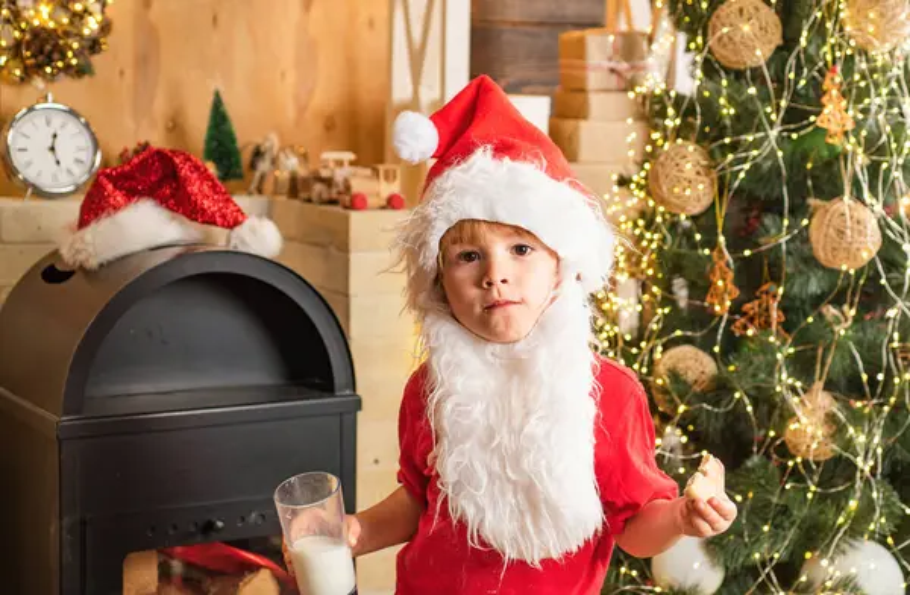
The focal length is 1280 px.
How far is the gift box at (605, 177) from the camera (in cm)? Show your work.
Edge pixels: (571, 167), (632, 169)
Real size ≈ 16.8 cm
Apparent size = √((632 − 571)² + (169 − 167)²) = 61 px
Depth = focal length × real size ÷ apparent size = 1280 × 16.8 ÷ 61 = 352.5 cm
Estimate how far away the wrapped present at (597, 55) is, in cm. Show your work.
Edge pixels: (558, 57), (646, 57)
Real size ≈ 23.6 cm
Apparent size = 646 − 558 = 88 px
Depth = focal length × real size ÷ apparent size = 1280 × 23.6 ÷ 88 = 343.3 cm
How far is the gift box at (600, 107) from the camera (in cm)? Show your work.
Edge pixels: (551, 103), (638, 107)
Real size ≈ 23.4 cm
Apparent size = √((638 − 551)² + (107 − 103)²) = 87 px
Depth = focal length × real size ÷ apparent size = 1280 × 23.4 ÷ 87 = 344.3 cm
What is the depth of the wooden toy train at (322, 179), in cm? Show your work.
Edge pixels: (265, 180), (406, 203)
Real size ≈ 36.4 cm
Apparent size = √((406 − 265)² + (203 − 180)²) = 143 px
Depth = focal length × real size ÷ apparent size = 1280 × 36.4 ÷ 143 = 325.8 cm
